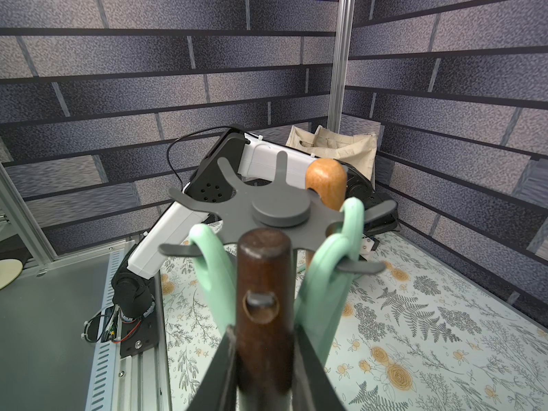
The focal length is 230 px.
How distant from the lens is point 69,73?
50.9 centimetres

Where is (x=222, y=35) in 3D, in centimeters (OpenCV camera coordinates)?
(-14.5, -44.0, 63.4)

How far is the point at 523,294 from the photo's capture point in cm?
55.3

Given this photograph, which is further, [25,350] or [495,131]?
[495,131]

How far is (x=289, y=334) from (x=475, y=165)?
0.700m

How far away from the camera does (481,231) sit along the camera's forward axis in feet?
1.963

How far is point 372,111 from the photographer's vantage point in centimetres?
78.7

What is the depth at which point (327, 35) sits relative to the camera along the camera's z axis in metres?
0.791

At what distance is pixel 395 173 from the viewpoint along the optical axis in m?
0.763

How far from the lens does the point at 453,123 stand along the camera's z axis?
595 mm

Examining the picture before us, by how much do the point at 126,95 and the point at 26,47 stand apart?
19.0 centimetres

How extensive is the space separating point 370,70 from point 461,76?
266 mm

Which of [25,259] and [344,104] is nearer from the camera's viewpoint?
[25,259]

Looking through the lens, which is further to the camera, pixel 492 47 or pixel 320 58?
pixel 320 58

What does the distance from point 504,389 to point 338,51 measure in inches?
35.31

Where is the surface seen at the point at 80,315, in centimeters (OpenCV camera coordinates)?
(-44.4, 23.6, 49.9)

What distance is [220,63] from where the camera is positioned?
2.172ft

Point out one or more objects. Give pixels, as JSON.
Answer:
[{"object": "orange-brown wooden handle", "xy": [325, 181]}]
